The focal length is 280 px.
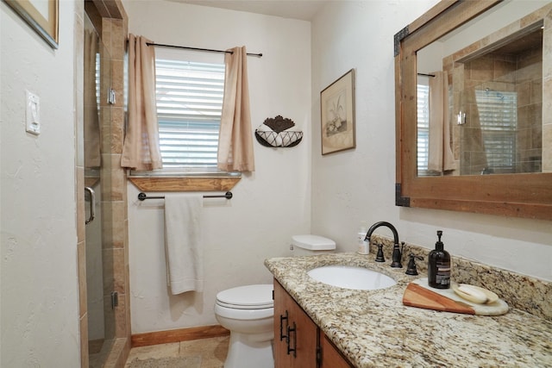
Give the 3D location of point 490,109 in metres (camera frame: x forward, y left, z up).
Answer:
(0.91, -0.68, 0.24)

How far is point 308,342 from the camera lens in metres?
0.90

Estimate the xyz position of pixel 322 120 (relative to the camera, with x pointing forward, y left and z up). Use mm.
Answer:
(2135, -347, 480)

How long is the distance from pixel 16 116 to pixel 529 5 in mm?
1424

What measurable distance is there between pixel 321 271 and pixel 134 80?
5.80 ft

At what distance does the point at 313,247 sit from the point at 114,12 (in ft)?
6.53

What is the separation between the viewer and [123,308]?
1.94 metres

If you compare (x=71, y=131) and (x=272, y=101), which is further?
(x=272, y=101)

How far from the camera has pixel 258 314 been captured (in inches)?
65.0

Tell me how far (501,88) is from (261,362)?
1806 mm

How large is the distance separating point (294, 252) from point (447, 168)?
4.25 ft

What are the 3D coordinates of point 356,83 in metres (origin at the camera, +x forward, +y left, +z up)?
(1.68, -0.48, 0.60)

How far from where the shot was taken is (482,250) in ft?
3.10

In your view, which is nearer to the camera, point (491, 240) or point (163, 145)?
point (491, 240)

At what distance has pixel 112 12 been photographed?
1825 mm

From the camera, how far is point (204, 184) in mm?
2148

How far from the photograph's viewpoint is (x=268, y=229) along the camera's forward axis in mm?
2318

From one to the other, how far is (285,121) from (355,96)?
0.73 meters

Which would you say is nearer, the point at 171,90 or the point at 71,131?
the point at 71,131

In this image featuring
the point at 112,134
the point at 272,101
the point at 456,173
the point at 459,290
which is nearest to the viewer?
the point at 459,290

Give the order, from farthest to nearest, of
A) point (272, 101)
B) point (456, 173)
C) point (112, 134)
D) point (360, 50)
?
1. point (272, 101)
2. point (112, 134)
3. point (360, 50)
4. point (456, 173)

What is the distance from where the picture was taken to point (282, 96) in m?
2.33

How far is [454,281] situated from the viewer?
1001 mm
